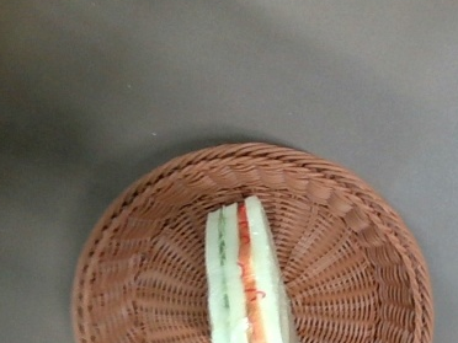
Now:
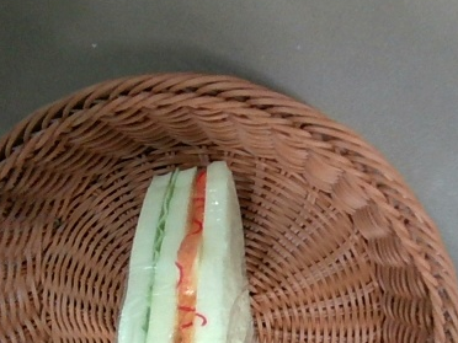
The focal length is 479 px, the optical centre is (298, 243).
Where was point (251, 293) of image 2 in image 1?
[285, 281]
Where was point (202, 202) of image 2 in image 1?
[246, 223]
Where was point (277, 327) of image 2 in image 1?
[306, 303]
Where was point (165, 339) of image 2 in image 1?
[241, 310]
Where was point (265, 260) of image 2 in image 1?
[290, 257]
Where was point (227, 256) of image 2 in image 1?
[269, 254]
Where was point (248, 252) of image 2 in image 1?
[278, 254]
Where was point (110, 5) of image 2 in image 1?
[162, 107]
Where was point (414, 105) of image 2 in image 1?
[372, 138]
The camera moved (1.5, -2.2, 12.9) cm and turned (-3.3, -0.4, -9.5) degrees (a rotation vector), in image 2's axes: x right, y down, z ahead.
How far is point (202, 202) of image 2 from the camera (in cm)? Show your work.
Match in image 1: (246, 223)
Lens distortion: small
With the camera's turn undone = (246, 223) rotated by (3.3, 0.4, 9.5) degrees = (255, 187)
Parallax in x = 255 − 202 = 53 px
Pixels from centre = 255 − 298 = -43 px
Depth = (focal length × move right − pixels from centre × move ahead) ÷ parallax = (479 × 1.5 − (-43) × 12.9) ÷ 53 = (718.5 − (-554.7)) ÷ 53 = 1273.2 ÷ 53 = 24.0 cm
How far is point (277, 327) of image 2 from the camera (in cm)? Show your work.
Match in image 1: (306, 303)
Lens distortion: small
With the camera's turn undone = (306, 303) rotated by (3.3, 0.4, 9.5) degrees = (302, 276)
Parallax in y = 276 − 327 = -51 px
Pixels from centre = 276 − 243 = 33 px
Depth = (focal length × move down − pixels from centre × move ahead) ÷ parallax = (479 × (-2.2) − 33 × 12.9) ÷ (-51) = (-1053.8 − 425.7) ÷ (-51) = -1479.5 ÷ (-51) = 29.0 cm
